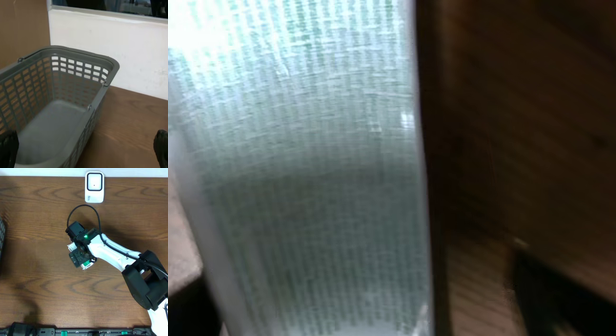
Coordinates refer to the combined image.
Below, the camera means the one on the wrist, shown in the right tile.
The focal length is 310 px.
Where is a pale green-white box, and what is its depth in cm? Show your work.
Location: (298, 172)
Edge pixels: (169, 177), (423, 162)
Size in the image = sqrt((423 - 169)^2 + (177 - 162)^2) = 254 px
Physical size: about 6.9 cm
Depth = focal length * physical size / size in the image = 310 * 6.9 / 254 = 8.4 cm
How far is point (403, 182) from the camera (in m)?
0.085
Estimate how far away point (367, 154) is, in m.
0.080
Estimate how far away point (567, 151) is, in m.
0.085
